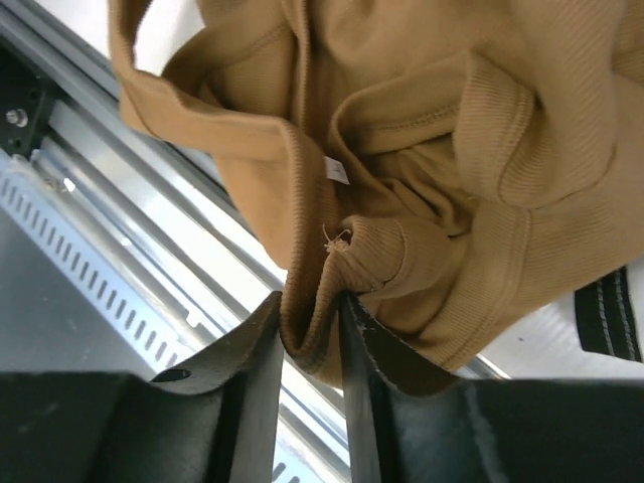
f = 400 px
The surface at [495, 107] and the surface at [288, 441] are 20.9 cm apart.
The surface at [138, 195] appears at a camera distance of 26.4 cm.
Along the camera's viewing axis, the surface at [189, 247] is 25.1 cm out.
